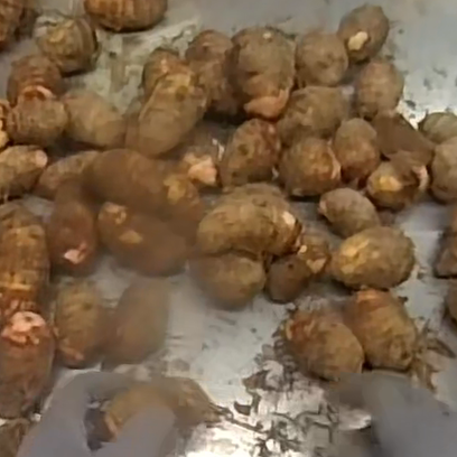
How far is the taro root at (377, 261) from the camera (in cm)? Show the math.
Endpoints: (330, 259), (415, 259)
True span ≈ 6.5 cm
Span in pixels = 415 − 330 = 85 px
Focal length ≈ 730 px
Depth = focal length × true span ÷ span in pixels = 730 × 6.5 ÷ 85 = 55.8 cm
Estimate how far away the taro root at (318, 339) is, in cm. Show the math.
Endpoints: (284, 344), (361, 344)
True span ≈ 5.5 cm
Span in pixels = 361 − 284 = 77 px
Depth = focal length × true span ÷ span in pixels = 730 × 5.5 ÷ 77 = 52.1 cm
